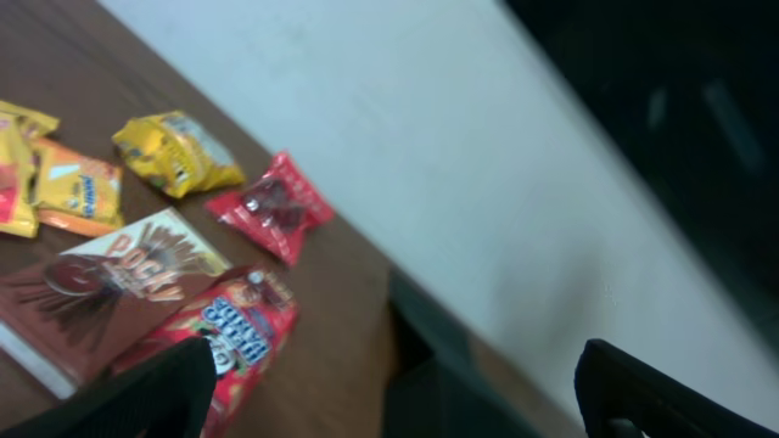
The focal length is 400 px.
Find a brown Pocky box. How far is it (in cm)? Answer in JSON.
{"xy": [90, 298], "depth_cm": 24.6}
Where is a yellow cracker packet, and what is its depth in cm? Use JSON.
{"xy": [177, 157], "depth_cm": 36.2}
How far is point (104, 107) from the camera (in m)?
0.388
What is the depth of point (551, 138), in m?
0.621
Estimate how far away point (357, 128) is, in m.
0.615
